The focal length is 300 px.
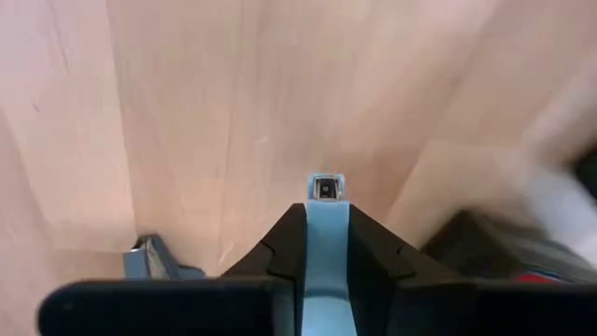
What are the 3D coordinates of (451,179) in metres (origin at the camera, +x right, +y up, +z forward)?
(0.081, -0.006, 0.159)

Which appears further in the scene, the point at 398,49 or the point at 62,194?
the point at 62,194

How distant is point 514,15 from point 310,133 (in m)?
0.09

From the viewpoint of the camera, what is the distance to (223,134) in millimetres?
135

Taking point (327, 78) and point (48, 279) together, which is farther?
point (48, 279)

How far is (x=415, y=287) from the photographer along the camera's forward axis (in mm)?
55

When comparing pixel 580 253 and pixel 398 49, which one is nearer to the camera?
pixel 398 49

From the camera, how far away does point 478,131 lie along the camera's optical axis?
0.468 ft

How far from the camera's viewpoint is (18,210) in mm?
153

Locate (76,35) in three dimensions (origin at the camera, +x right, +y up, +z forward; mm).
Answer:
(-80, 48, 108)

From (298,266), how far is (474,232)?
0.14 m

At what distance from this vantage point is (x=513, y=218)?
7.08 inches

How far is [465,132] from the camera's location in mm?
143

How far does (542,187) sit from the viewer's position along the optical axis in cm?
16.6

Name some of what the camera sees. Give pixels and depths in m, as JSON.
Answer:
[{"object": "pale blue stapler", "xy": [325, 245], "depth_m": 0.090}]

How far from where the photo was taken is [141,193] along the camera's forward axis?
15.1 centimetres

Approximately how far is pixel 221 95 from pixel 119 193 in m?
0.08
